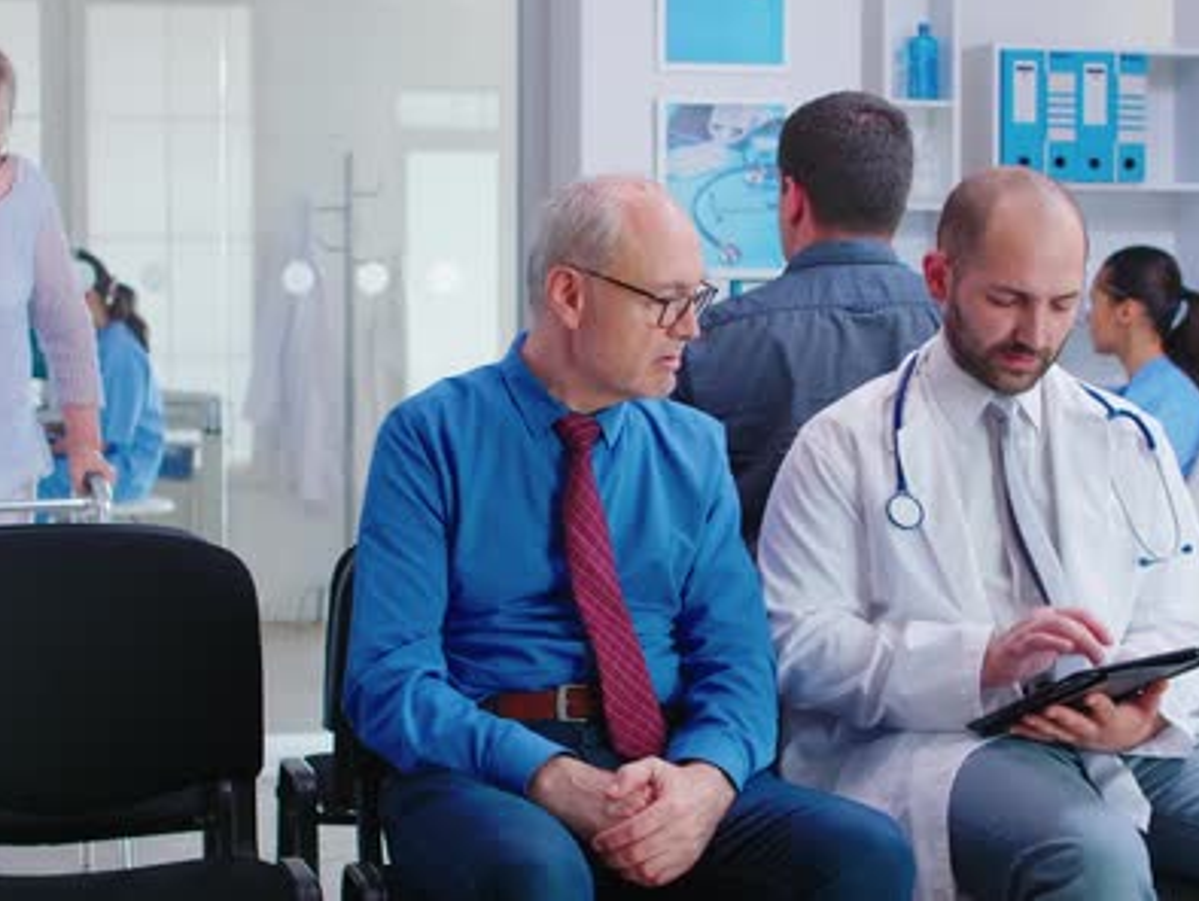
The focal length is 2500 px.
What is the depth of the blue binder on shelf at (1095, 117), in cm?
666.4
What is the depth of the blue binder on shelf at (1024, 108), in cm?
658.2
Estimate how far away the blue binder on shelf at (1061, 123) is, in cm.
663.7
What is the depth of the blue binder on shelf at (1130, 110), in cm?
670.3
